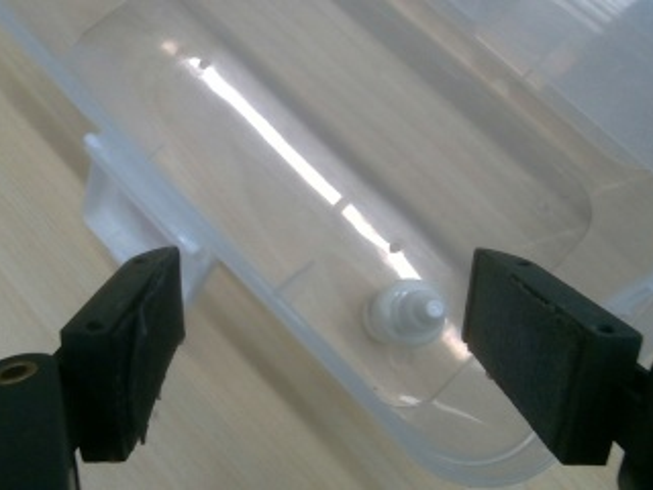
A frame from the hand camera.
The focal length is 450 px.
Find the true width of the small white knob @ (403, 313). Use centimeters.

My estimate is 4.4 centimeters.

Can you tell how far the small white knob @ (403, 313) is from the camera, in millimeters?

248 millimeters, roughly.

